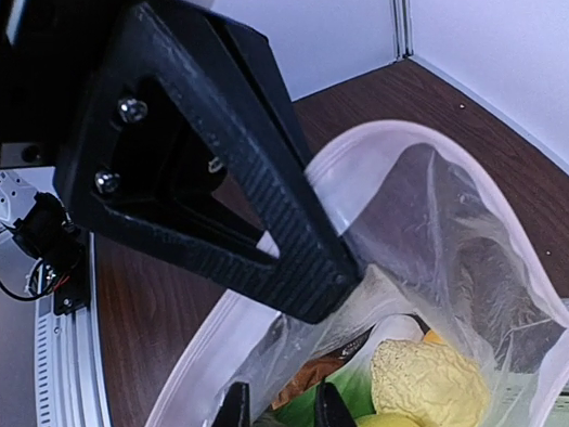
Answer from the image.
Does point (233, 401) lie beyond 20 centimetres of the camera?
No.
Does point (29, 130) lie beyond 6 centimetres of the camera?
Yes.
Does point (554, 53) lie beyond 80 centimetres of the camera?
No.
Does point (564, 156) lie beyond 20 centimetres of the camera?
Yes.
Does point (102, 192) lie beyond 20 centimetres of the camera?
No.
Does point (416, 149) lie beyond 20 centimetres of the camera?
No.
